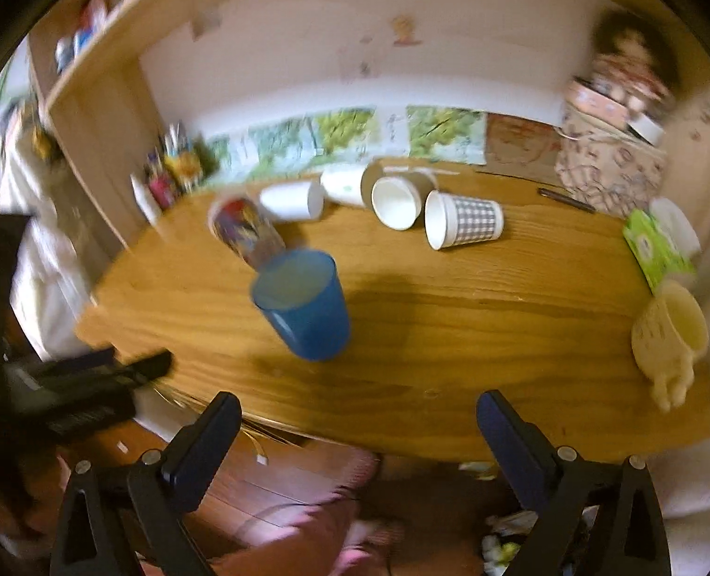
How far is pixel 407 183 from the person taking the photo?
346 mm

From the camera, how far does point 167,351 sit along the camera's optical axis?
0.495 ft

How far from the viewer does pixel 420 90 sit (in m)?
0.436

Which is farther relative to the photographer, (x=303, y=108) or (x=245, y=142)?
(x=245, y=142)

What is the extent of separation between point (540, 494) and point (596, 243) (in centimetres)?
42.6

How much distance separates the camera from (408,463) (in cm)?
77.9

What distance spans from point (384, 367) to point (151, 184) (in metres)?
0.679

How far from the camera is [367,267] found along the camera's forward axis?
0.348 m

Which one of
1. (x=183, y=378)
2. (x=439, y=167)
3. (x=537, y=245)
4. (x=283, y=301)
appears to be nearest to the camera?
(x=283, y=301)

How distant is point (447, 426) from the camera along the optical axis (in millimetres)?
216

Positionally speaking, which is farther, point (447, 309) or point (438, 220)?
point (438, 220)

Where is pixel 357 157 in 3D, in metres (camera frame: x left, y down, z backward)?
(-0.005, -0.271, -0.556)

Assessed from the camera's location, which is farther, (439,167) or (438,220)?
(439,167)

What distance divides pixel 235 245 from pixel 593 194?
566 mm

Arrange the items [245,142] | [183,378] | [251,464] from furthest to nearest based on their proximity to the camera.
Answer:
[251,464] > [245,142] > [183,378]

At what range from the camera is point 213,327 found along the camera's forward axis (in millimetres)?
330

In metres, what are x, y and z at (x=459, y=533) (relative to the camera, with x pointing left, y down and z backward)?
(-0.319, 0.742, -0.597)

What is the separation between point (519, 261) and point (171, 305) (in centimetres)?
49.0

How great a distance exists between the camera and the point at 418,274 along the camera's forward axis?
0.327m

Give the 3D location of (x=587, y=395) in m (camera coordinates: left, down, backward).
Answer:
(-0.227, 0.099, -0.198)

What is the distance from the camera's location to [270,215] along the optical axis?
1.362 ft

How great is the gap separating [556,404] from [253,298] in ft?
0.930

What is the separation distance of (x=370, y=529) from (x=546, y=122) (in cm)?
114.0
